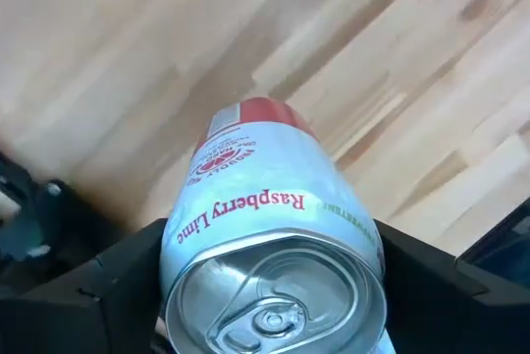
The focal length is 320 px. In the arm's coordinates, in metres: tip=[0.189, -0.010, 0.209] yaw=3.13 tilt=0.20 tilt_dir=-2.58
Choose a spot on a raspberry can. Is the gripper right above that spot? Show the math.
Raspberry can: at (272, 264)
Spot straight below the gripper: (268, 235)
Gap right in the picture ≈ -0.006 m
Gap up in the picture ≈ 0.006 m (as if seen from straight overhead; perspective puts the point's pixel below the landing spot)
Picture right, in the arm's axes = (cos(yaw), sin(yaw)) = (cos(3.13), sin(3.13)) = (-1.000, 0.012)
Picture up, in the arm's axes = (-sin(yaw), cos(yaw)) = (-0.012, -1.000)
Move = gap right * picture right + gap up * picture up = -0.006 * (-1.000, 0.012) + 0.006 * (-0.012, -1.000) = (0.006, -0.006) m
Goal = tip + move = (0.189, -0.010) + (0.006, -0.006) = (0.195, -0.016) m
Distance to move = sqrt(0.006^2 + (-0.006)^2) = 0.008 m
Lined up (within 0.02 m)? 0.008 < 0.02, so yes
